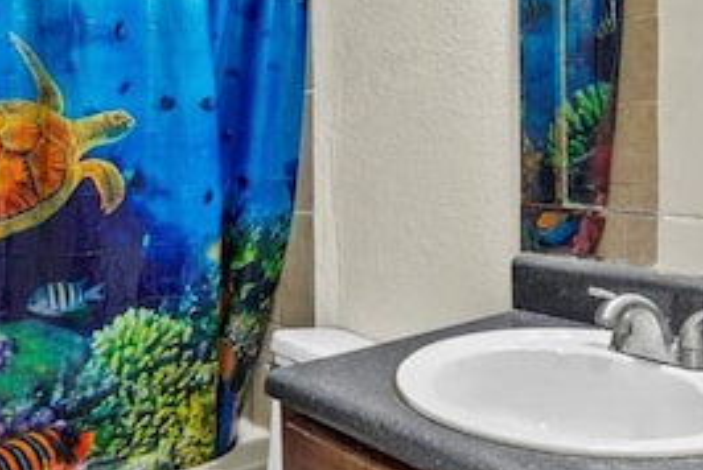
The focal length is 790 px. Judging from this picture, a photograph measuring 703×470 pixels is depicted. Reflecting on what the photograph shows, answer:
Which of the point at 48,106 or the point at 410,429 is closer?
the point at 410,429

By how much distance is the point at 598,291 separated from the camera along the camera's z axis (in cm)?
127

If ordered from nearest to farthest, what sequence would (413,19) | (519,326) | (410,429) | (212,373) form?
(410,429) → (519,326) → (413,19) → (212,373)

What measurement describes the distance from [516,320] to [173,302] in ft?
2.64

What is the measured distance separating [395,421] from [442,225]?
0.70 meters

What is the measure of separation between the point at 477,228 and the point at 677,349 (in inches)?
20.1

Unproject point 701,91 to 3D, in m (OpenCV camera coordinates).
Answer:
(0.53, -0.22, 1.18)

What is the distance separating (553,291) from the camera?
53.4 inches

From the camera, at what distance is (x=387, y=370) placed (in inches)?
43.0

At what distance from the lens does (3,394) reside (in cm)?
163

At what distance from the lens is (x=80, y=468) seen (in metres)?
1.75

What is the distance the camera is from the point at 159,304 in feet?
5.85

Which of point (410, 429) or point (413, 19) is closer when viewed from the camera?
point (410, 429)

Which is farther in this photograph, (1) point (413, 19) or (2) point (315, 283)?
(2) point (315, 283)

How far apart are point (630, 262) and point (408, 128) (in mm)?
541

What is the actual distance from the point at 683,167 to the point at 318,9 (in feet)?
3.15

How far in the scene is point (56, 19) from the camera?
1574 millimetres

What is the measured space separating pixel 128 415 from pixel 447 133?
3.07 ft

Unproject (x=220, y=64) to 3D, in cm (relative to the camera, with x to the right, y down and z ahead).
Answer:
(-31, -41, 181)

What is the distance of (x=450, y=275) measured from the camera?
1.57 meters

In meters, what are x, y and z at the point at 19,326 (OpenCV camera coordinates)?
(-0.67, 0.18, 1.63)

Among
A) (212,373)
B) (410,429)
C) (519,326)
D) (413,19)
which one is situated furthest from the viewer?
(212,373)

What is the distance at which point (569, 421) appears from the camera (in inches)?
44.7
